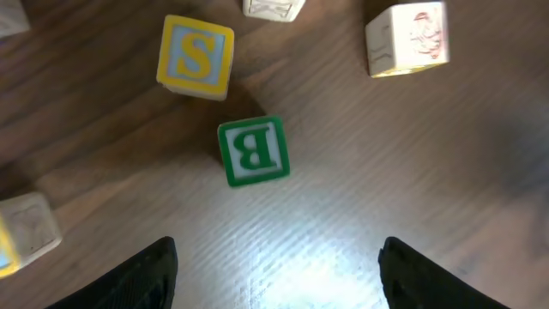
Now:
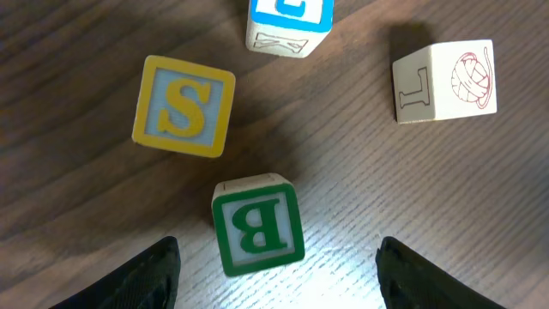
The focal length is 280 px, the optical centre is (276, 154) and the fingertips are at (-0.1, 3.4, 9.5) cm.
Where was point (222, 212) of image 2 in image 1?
[226, 136]
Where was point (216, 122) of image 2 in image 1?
[220, 67]
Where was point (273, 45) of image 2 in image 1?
[264, 10]
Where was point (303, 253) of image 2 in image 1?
[288, 170]
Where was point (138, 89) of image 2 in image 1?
[160, 42]
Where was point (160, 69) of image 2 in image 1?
[177, 26]
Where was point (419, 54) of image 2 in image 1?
[383, 15]
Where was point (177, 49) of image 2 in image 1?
[188, 14]
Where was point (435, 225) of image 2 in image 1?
[405, 162]
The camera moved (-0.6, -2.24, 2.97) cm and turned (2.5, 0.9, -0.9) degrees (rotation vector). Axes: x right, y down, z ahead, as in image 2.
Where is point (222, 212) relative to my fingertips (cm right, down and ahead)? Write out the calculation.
Same point in image 1: (226, 136)
Lens distortion: small
With the camera's turn undone = (226, 136) rotated by (-2.5, -0.9, 0.9) degrees = (222, 147)
Parallax in y = 147 - 212 = -65 px
Pixels from centre = 147 - 154 = -7 px
Depth = (focal length * move down - pixels from centre * move ahead) / parallax = (280 * (-2.24) - (-7) * 2.97) / (-65) = (-627.2 - (-20.79)) / (-65) = -606.41 / (-65) = 9.3 cm
Right of the camera = (x - centre x) * depth / focal length = (222 - 276) * 9.3 / 280 = -1.8 cm
Down from the camera = (y - centre y) * depth / focal length = (212 - 154) * 9.3 / 280 = 1.9 cm
From the fingertips = (right, down, depth) - fingertips = (-1.8, 1.9, 9.3) - (-0.1, 3.4, 9.5) = (-1.7, -1.5, -0.2) cm
If I closed now, would that point be between the fingertips? maybe
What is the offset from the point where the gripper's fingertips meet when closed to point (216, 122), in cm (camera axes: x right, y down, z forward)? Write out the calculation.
Same point in image 1: (220, 67)
Lens distortion: small
With the camera's turn undone = (220, 67) rotated by (-2.5, -0.9, 0.9) degrees = (217, 79)
Parallax in y = 79 - 122 = -43 px
Pixels from centre = 79 - 154 = -75 px
Depth = (focal length * move down - pixels from centre * move ahead) / parallax = (280 * (-2.24) - (-75) * 2.97) / (-43) = (-627.2 - (-222.75)) / (-43) = -404.45 / (-43) = 9.4 cm
Right of the camera = (x - centre x) * depth / focal length = (216 - 276) * 9.4 / 280 = -2.0 cm
Down from the camera = (y - centre y) * depth / focal length = (122 - 154) * 9.4 / 280 = -1.1 cm
From the fingertips = (right, down, depth) - fingertips = (-2.0, -1.1, 9.4) - (-0.1, 3.4, 9.5) = (-1.9, -4.5, -0.1) cm
If I closed now, would that point be between the fingertips? no
